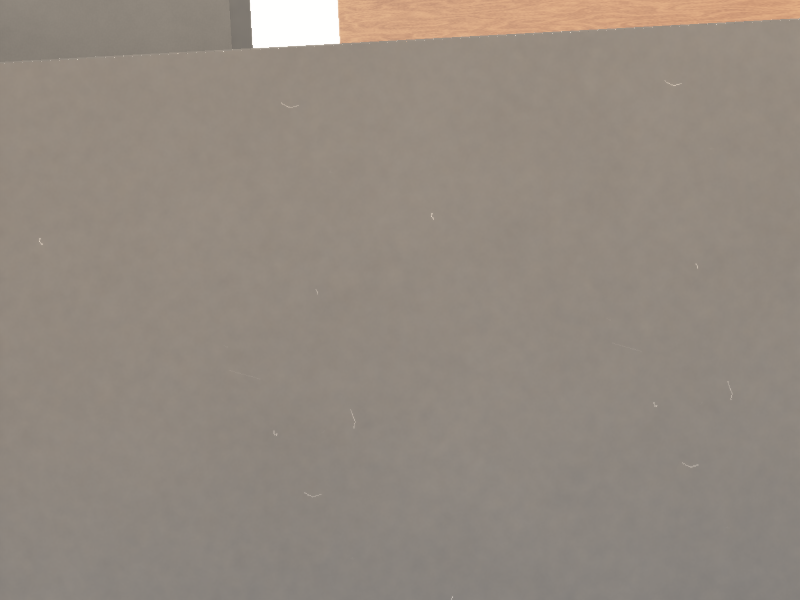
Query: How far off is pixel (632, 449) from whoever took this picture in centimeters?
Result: Pixel (632, 449) sits 73.7 cm from the camera.
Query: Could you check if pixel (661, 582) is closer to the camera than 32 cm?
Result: No.
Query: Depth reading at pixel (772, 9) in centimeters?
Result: Along the camera's viewing axis, pixel (772, 9) is 484.7 cm out.
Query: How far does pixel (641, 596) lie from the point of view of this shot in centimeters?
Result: From the lens, pixel (641, 596) is about 74.1 cm away.
